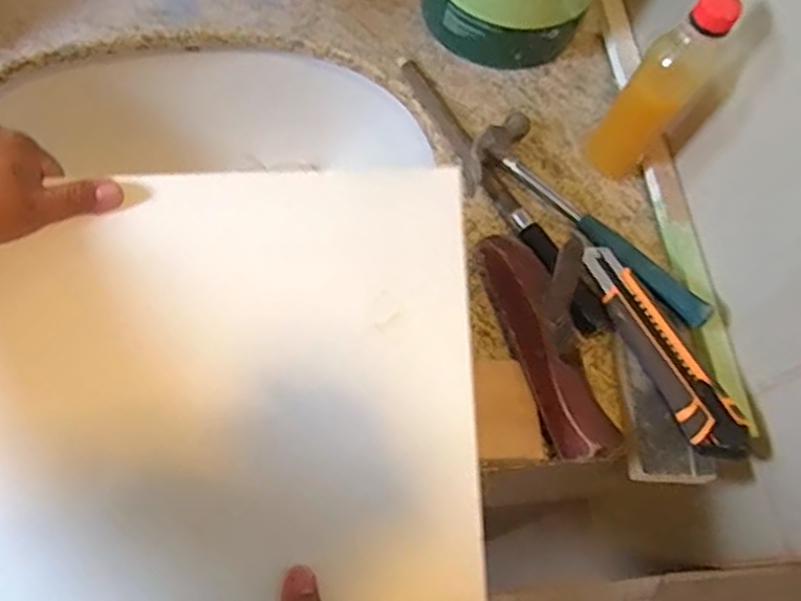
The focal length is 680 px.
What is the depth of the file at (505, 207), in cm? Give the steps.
Edges: (403, 61), (600, 332)
Actual span across the line of sight ≈ 30.2 cm
Span in pixels = √((600 − 403)² + (332 − 61)²) = 335 px
Depth = focal length × actual span / span in pixels = 680 × 30.2 / 335 = 61.3 cm
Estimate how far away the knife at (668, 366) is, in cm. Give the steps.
Edges: (584, 249), (743, 459)
Actual span across the line of sight ≈ 21.0 cm
Span in pixels = √((743 − 584)² + (459 − 249)²) = 263 px
Depth = focal length × actual span / span in pixels = 680 × 21.0 / 263 = 54.3 cm
